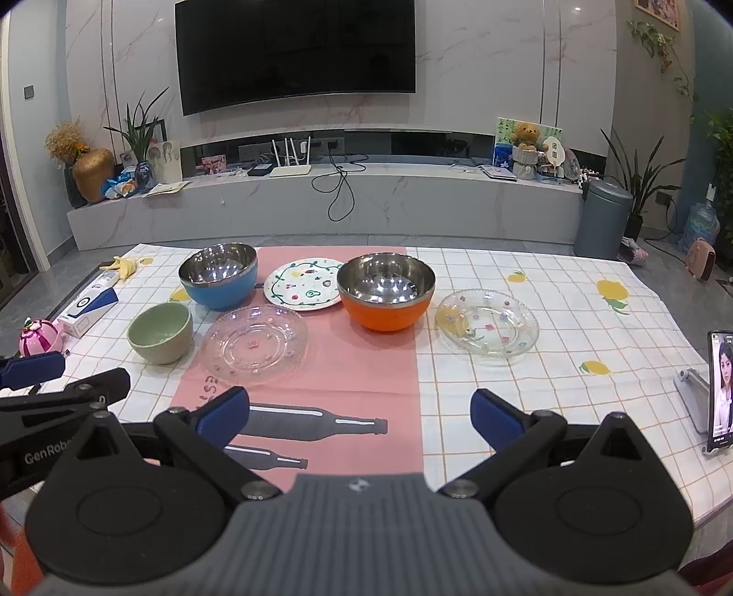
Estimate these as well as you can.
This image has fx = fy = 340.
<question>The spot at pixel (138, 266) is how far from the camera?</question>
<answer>About 63.2 cm.</answer>
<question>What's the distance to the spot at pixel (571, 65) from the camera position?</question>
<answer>About 117.4 cm.</answer>
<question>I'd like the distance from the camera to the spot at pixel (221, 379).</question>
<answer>About 37.9 cm.</answer>
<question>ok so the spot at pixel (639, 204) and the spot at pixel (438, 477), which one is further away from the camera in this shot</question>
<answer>The spot at pixel (639, 204).</answer>
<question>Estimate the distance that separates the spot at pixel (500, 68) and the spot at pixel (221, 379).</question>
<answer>About 175.0 cm.</answer>
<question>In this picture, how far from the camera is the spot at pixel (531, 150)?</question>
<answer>About 138.3 cm.</answer>
